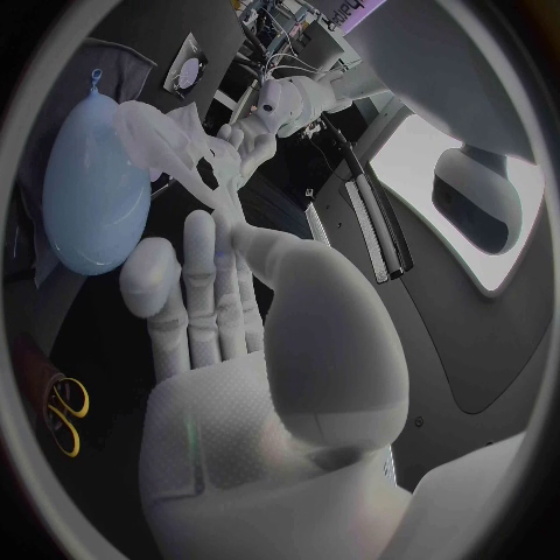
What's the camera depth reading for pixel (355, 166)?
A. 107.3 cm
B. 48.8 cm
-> B. 48.8 cm
